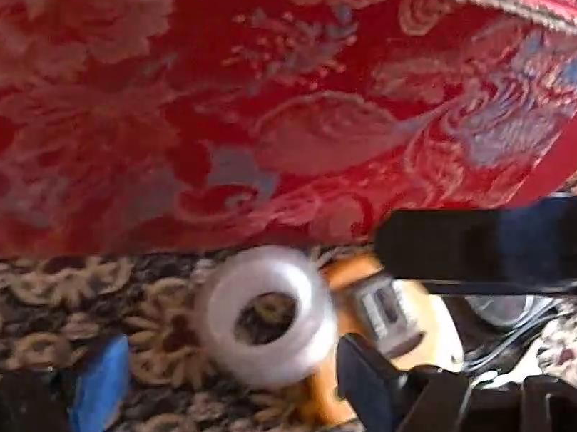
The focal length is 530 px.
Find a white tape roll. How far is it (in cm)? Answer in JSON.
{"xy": [269, 269], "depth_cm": 16.3}
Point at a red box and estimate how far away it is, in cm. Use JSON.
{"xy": [70, 5], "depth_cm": 9.0}
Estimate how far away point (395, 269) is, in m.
0.112
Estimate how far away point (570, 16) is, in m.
0.109
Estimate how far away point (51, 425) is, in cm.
7.6
